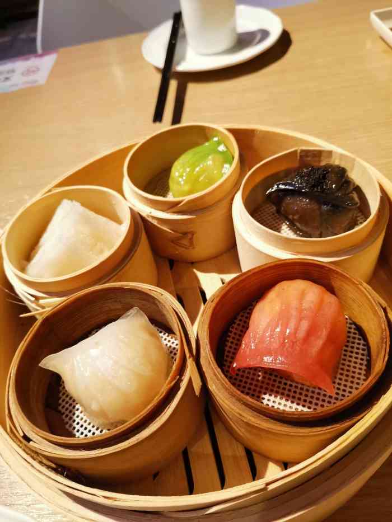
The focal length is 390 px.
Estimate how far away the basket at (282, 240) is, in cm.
24.6
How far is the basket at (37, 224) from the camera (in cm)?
25.0
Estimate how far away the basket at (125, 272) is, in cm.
25.6
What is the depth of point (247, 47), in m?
0.494
